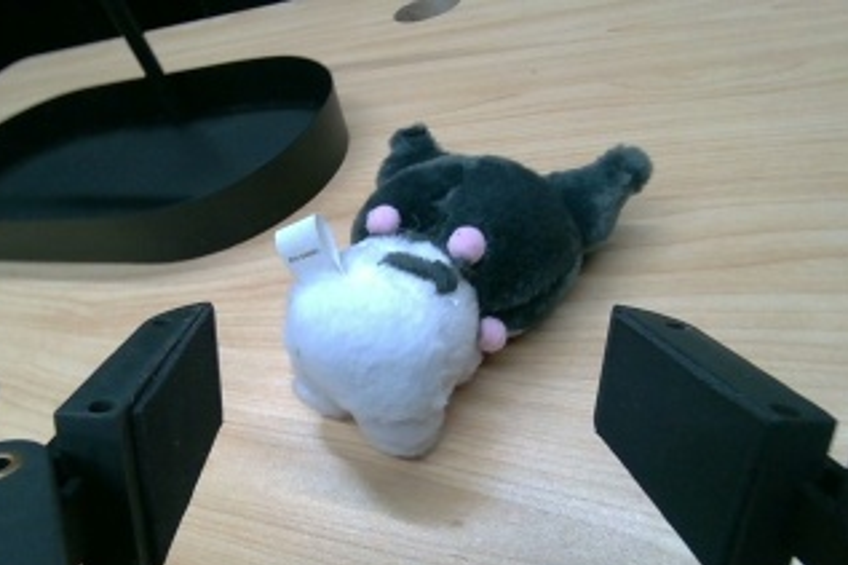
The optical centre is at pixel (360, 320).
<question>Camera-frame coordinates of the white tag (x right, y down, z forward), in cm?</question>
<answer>(-1.4, -2.0, 14.4)</answer>
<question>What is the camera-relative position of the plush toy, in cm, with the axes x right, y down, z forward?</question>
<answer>(3.1, -2.4, 15.6)</answer>
